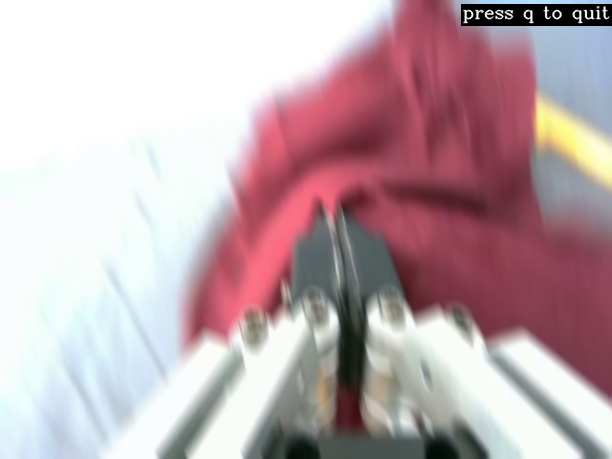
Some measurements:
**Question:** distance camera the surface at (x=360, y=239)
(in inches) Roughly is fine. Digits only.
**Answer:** 5

